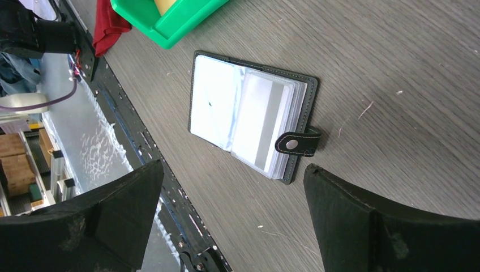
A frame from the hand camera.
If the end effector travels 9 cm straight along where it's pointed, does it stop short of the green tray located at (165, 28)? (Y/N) Y
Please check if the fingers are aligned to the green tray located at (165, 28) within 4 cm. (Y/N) N
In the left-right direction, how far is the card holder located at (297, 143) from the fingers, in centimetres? For the card holder located at (297, 143): 5.0 cm right.
